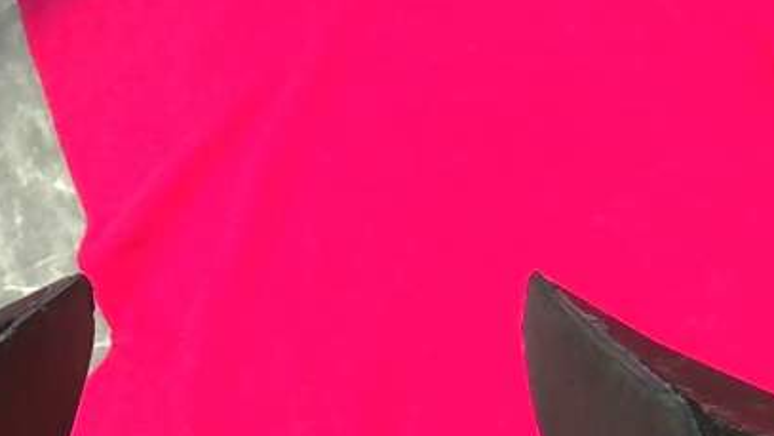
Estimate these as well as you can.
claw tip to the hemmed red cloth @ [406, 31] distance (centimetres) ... 28.5
